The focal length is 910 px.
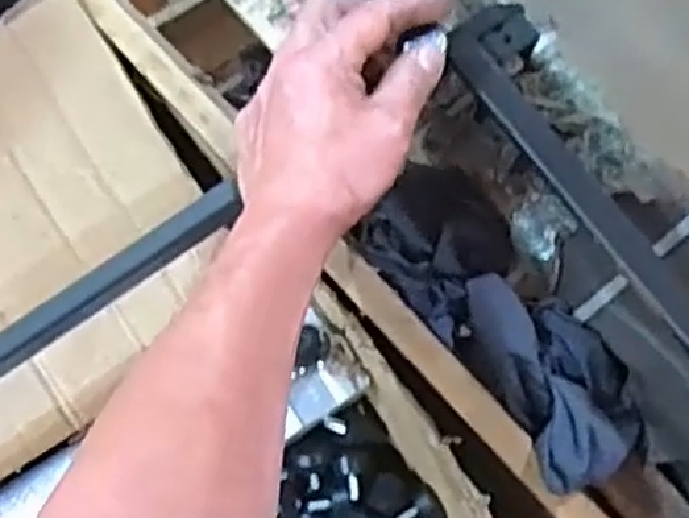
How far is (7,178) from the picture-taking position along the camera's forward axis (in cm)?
60.6

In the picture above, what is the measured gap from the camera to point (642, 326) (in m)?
0.56

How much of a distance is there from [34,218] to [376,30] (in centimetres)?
27.0

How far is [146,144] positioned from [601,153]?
293mm

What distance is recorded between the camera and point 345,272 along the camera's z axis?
569 millimetres

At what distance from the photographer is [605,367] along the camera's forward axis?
556 mm

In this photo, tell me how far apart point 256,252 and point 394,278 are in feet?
0.55

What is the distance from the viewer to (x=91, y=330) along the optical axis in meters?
0.61

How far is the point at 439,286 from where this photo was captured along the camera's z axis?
22.59 inches

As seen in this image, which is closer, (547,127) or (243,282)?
(243,282)

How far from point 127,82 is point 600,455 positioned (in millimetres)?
379

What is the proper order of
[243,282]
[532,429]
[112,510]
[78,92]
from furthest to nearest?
[78,92], [532,429], [243,282], [112,510]

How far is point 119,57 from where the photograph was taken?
1.983 ft

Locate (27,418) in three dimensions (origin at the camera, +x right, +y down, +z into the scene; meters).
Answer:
(-0.215, 0.108, 0.599)

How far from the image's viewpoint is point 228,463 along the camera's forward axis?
1.189 ft

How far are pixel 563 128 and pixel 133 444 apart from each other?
35.3cm

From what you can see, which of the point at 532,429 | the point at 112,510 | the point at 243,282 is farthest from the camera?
the point at 532,429

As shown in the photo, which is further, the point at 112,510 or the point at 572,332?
the point at 572,332

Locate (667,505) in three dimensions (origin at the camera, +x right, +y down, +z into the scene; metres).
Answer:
(0.200, 0.153, 0.577)

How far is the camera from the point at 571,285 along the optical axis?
0.57 m

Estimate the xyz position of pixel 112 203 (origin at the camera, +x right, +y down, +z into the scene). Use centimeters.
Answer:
(-15.7, -3.8, 61.1)

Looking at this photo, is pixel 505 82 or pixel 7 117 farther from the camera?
pixel 7 117
